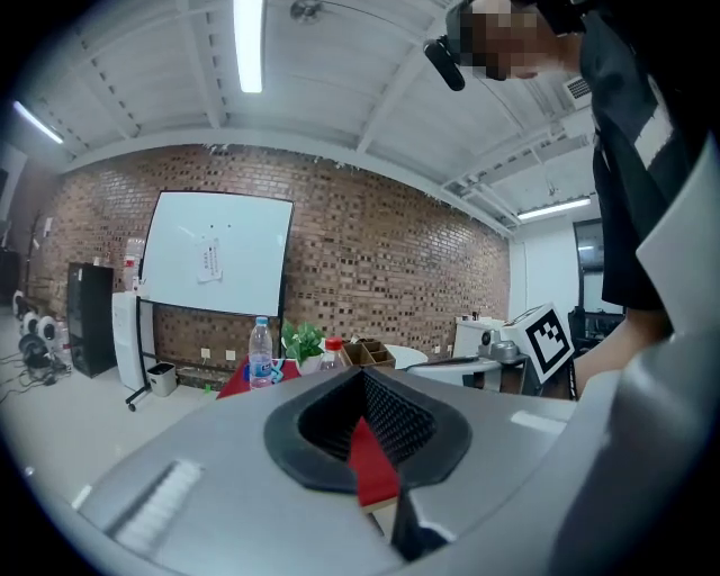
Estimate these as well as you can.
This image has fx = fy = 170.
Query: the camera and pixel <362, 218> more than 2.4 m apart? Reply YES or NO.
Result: NO
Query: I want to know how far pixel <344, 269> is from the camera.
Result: Somewhere near 1.67 m.
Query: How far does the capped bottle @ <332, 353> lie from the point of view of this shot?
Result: The capped bottle @ <332, 353> sits about 0.30 m away.
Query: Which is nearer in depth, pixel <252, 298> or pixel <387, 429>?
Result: Pixel <387, 429> is closer.
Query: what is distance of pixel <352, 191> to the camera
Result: 1.71 m.
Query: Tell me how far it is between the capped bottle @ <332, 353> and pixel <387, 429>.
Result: Best guess: 0.24 m.
